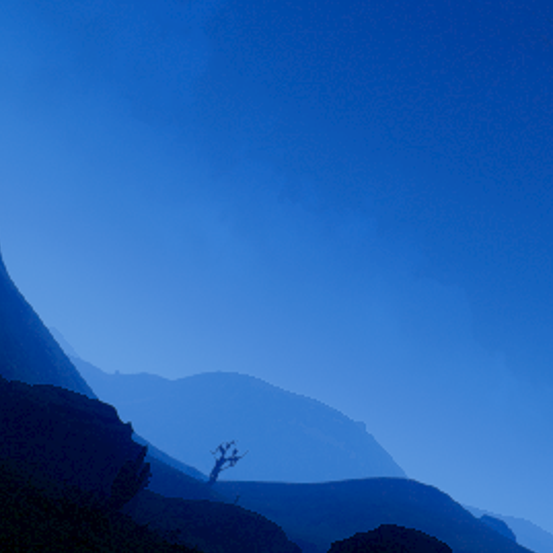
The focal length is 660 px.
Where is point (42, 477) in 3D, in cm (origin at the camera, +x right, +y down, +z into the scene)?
(-1082, 905, 3433)

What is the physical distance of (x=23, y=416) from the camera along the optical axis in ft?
137

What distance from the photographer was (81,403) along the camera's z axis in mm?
47397

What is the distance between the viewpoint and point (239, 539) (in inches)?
1981

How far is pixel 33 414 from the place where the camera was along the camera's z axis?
4218 cm

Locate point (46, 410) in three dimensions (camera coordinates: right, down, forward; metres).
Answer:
(-13.51, 7.49, 42.78)

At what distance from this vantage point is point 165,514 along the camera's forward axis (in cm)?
5200

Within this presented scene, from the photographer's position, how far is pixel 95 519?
1868 centimetres

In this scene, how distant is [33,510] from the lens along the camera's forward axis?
16.0 m

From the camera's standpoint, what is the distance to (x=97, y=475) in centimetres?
4474

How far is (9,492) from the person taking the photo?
18.5 metres

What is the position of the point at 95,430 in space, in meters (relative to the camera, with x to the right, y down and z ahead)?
(-11.02, 9.10, 44.62)
